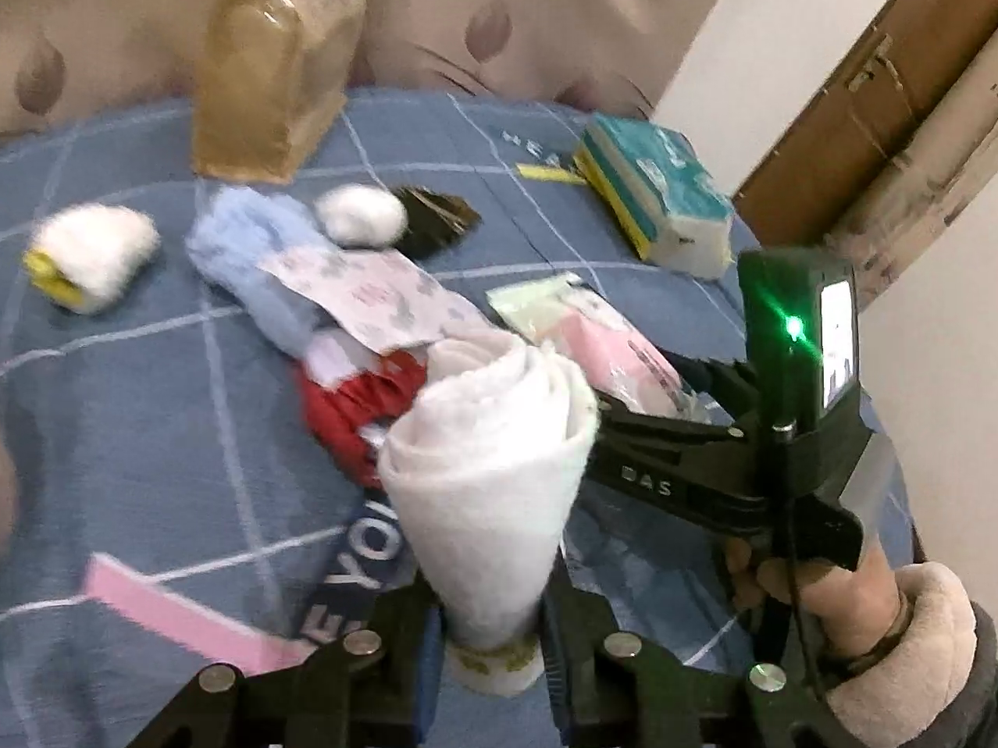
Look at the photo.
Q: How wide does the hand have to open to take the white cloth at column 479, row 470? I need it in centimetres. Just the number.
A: 3.6
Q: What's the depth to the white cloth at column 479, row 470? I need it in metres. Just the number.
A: 0.076
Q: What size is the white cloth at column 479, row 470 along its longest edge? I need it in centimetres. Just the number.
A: 5.2
